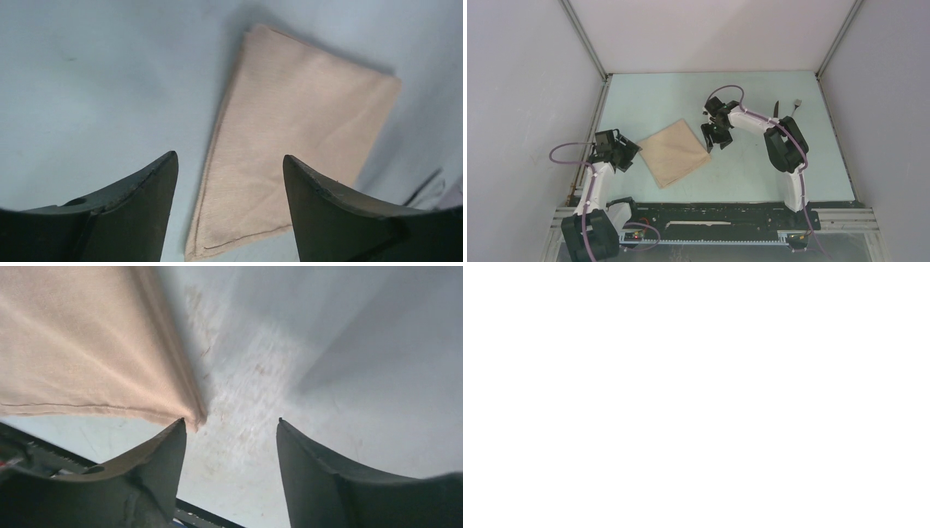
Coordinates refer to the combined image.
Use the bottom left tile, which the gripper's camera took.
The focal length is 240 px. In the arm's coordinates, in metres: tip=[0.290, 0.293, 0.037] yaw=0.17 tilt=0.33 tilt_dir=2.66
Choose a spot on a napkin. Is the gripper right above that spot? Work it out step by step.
Napkin: pixel (81, 343)
Going straight down, the gripper lands at: (239, 400)
Offset right in the image ≈ -0.118 m
Offset up in the image ≈ 0.030 m
Image right, in the arm's axes = (cos(yaw), sin(yaw)) = (cos(0.17), sin(0.17)) = (0.986, 0.169)
Image up, in the arm's axes = (-sin(yaw), cos(yaw)) = (-0.169, 0.986)
Move = offset right × image right + offset up × image up = -0.118 × (0.986, 0.169) + 0.030 × (-0.169, 0.986) = (-0.121, 0.010) m
New position = tip + move = (0.290, 0.293) + (-0.121, 0.010) = (0.169, 0.303) m
Length of the move = √((-0.121)² + 0.010²) = 0.121 m
Lined up (within 0.02 m)? 0.121 ≥ 0.02, so no
